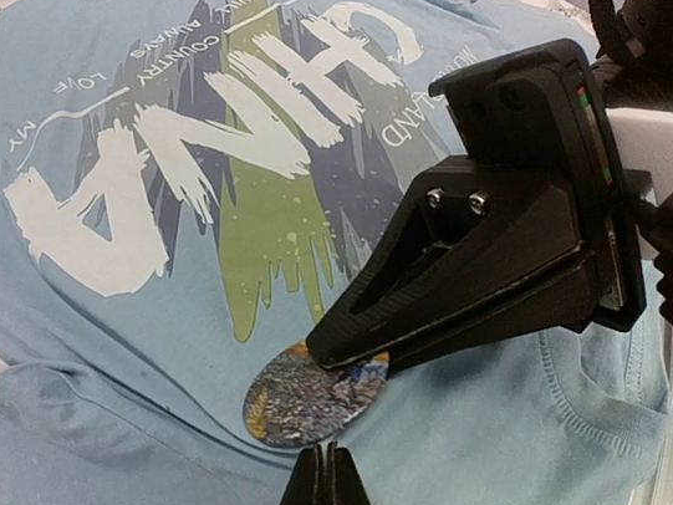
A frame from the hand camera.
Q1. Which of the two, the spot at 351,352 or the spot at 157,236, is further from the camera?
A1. spot at 157,236

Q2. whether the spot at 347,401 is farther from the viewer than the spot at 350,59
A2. no

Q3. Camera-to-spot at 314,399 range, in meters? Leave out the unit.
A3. 0.105

